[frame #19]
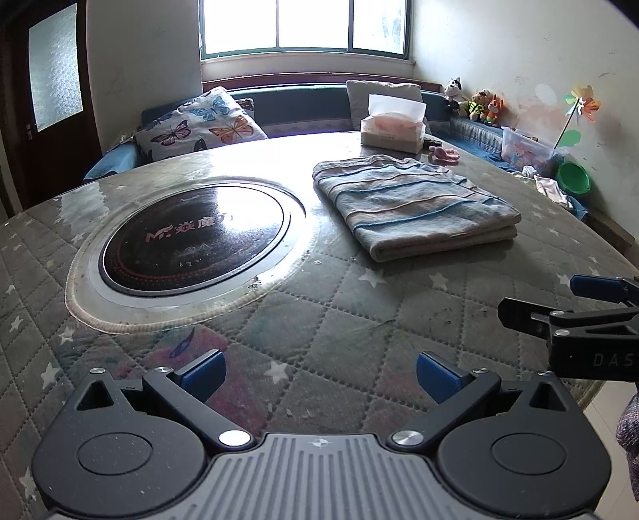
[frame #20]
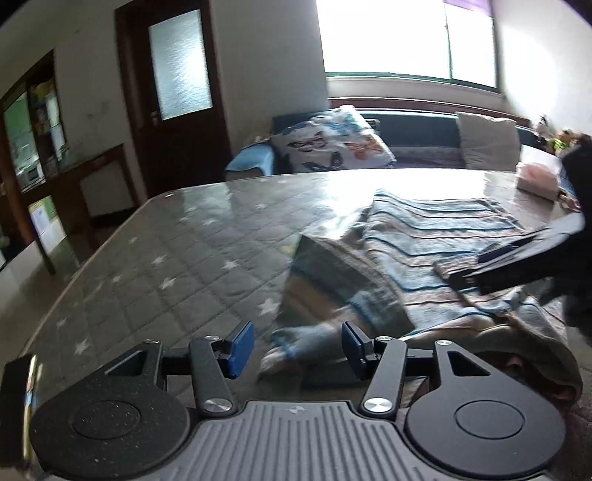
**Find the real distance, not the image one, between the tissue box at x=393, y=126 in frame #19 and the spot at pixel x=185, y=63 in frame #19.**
A straight line from the tissue box at x=393, y=126 in frame #19 to the spot at pixel x=185, y=63 in frame #19 would be 172.1 cm long.

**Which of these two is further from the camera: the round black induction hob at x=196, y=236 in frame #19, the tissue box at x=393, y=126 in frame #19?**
Between the round black induction hob at x=196, y=236 in frame #19 and the tissue box at x=393, y=126 in frame #19, the greater distance from the camera belongs to the tissue box.

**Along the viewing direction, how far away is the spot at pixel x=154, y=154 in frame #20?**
The spot at pixel x=154, y=154 in frame #20 has a depth from the camera of 211.9 cm.

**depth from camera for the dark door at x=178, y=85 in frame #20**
From where the picture was taken, the dark door at x=178, y=85 in frame #20 is about 191.5 cm away.

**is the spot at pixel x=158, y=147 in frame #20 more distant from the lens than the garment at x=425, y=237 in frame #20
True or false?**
True.

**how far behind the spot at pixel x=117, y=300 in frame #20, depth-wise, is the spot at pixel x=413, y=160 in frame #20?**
Relative to the spot at pixel x=117, y=300 in frame #20, the spot at pixel x=413, y=160 in frame #20 is further back by 146.5 cm.

